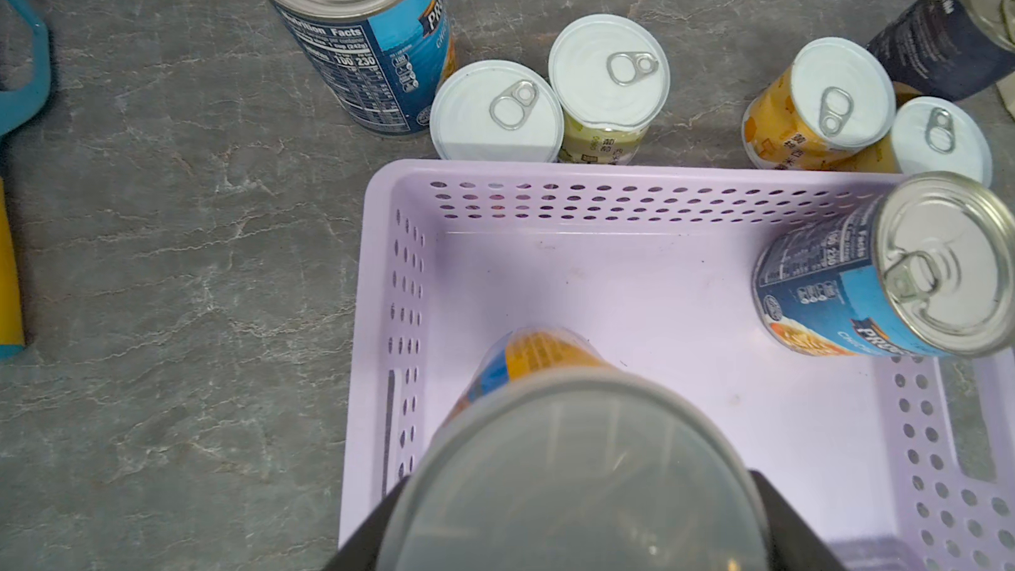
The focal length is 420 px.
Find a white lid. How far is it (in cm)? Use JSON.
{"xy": [497, 108], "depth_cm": 24.4}
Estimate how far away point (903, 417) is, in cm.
28.2
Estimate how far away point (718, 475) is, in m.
0.071
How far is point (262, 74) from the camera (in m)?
0.291
